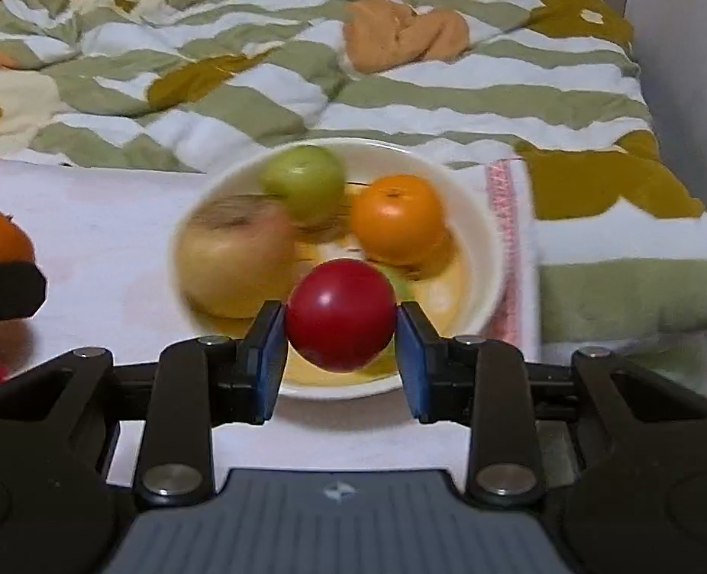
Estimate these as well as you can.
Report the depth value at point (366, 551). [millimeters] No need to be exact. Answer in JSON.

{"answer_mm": 53}

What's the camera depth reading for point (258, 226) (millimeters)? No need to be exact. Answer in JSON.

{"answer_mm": 297}

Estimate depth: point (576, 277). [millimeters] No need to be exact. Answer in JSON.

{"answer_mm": 496}

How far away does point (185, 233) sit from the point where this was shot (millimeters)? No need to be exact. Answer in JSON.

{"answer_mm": 306}

